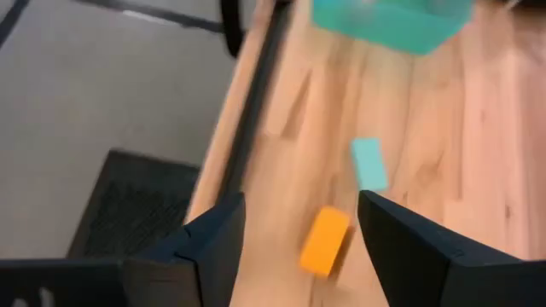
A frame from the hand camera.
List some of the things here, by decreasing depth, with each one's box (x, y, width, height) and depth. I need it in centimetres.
- black floor mat: [67, 150, 132, 108], 55.2 cm
- teal plastic bin: [312, 0, 161, 55], 33.7 cm
- teal block: [351, 138, 37, 54], 30.2 cm
- orange block: [299, 206, 51, 71], 25.9 cm

